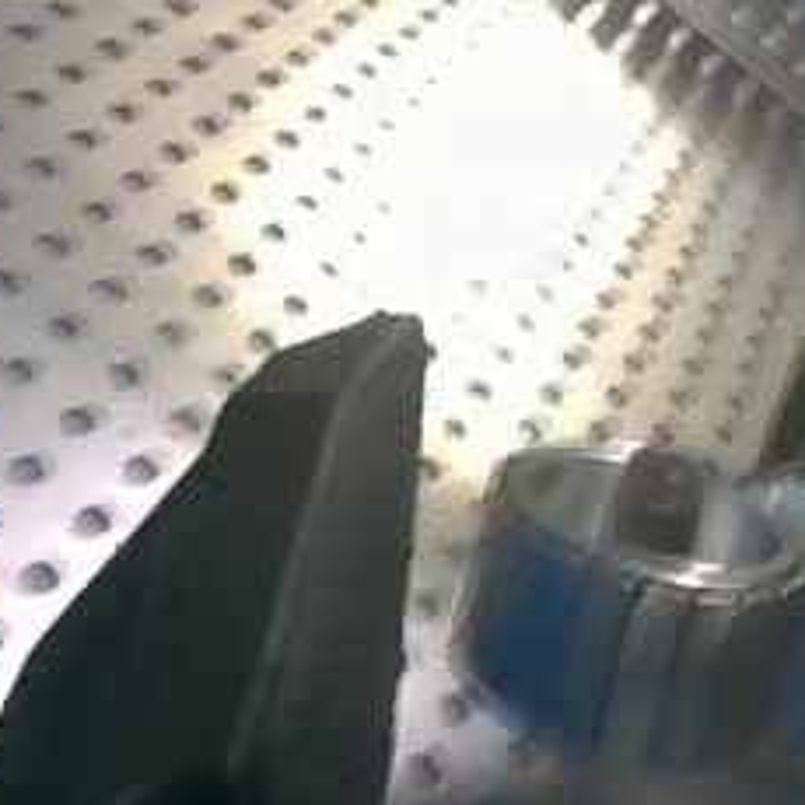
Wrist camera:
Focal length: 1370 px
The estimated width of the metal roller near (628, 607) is 4 centimetres.
